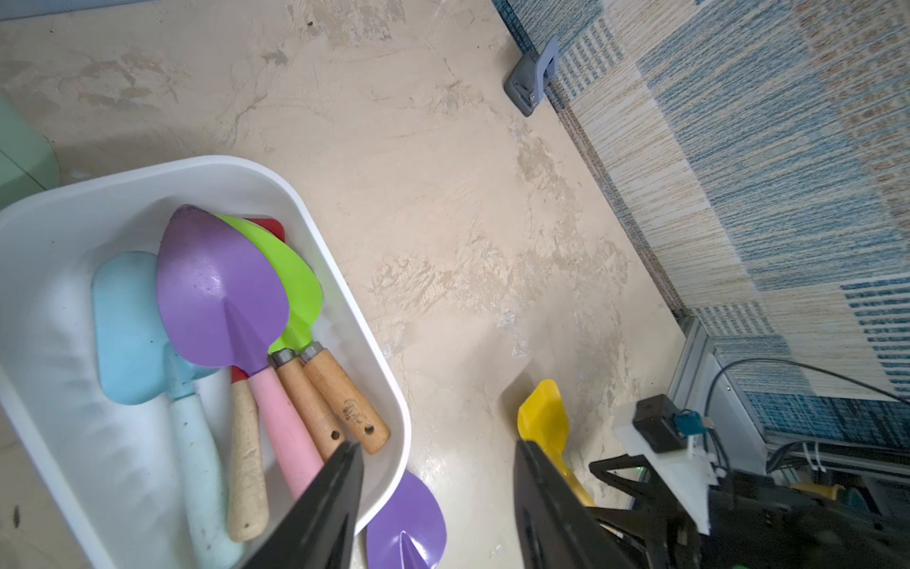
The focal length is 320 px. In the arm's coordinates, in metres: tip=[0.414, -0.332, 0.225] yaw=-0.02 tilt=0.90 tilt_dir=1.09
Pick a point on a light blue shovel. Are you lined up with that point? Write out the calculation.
Light blue shovel: pixel (143, 370)
Spot straight below the gripper: (329, 412)
Error right in the image ≈ -0.117 m
Error up in the image ≈ 0.027 m
Image right, in the arm's axes = (cos(yaw), sin(yaw)) = (cos(-0.02), sin(-0.02)) = (1.000, -0.020)
Image up, in the arm's axes = (-sin(yaw), cos(yaw)) = (0.020, 1.000)
Move = error right * image right + error up * image up = -0.117 * (1.000, -0.020) + 0.027 * (0.020, 1.000) = (-0.116, 0.029) m
New position = tip + move = (0.414, -0.332) + (-0.116, 0.029) = (0.298, -0.303) m
Length of the move = sqrt((-0.116)^2 + 0.029^2) = 0.120 m
Lined up (within 0.02 m)? 0.120 >= 0.02, so no
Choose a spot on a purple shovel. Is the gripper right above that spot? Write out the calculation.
Purple shovel: pixel (222, 299)
Spot straight below the gripper: (329, 412)
Error right in the image ≈ -0.077 m
Error up in the image ≈ 0.069 m
Image right, in the arm's axes = (cos(yaw), sin(yaw)) = (cos(-0.02), sin(-0.02)) = (1.000, -0.020)
Image up, in the arm's axes = (-sin(yaw), cos(yaw)) = (0.020, 1.000)
Move = error right * image right + error up * image up = -0.077 * (1.000, -0.020) + 0.069 * (0.020, 1.000) = (-0.076, 0.071) m
New position = tip + move = (0.414, -0.332) + (-0.076, 0.071) = (0.338, -0.261) m
Length of the move = sqrt((-0.076)^2 + 0.071^2) = 0.104 m
Lined up (within 0.02 m)? 0.104 >= 0.02, so no
